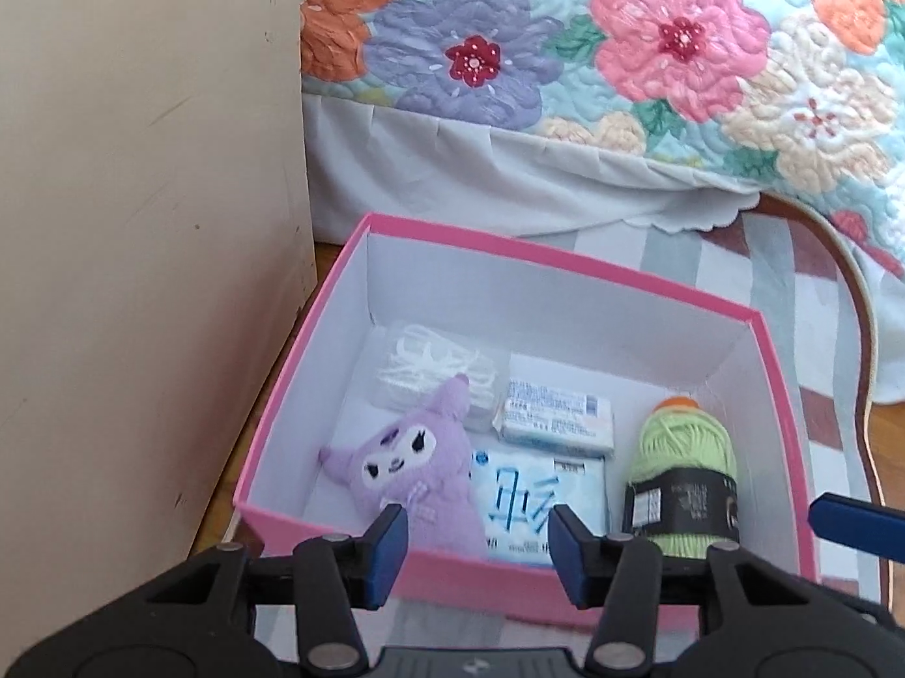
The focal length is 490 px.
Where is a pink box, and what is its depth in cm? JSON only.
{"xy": [636, 339], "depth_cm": 34.4}
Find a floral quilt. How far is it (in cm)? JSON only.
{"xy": [763, 69], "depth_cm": 27.2}
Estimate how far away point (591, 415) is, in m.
0.33
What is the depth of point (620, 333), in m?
0.34
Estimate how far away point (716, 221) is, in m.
0.43
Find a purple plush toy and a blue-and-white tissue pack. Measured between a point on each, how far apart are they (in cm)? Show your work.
Purple plush toy: pixel (416, 462), depth ~ 26.0 cm
Blue-and-white tissue pack: pixel (539, 415), depth ~ 32.6 cm
Offset across the image ~ 7.9 cm
Depth offset = 32.6 - 26.0 = 6.6 cm
Total distance = sqrt(offset across the image**2 + depth offset**2) = sqrt(7.9**2 + 6.6**2) = 10.3 cm
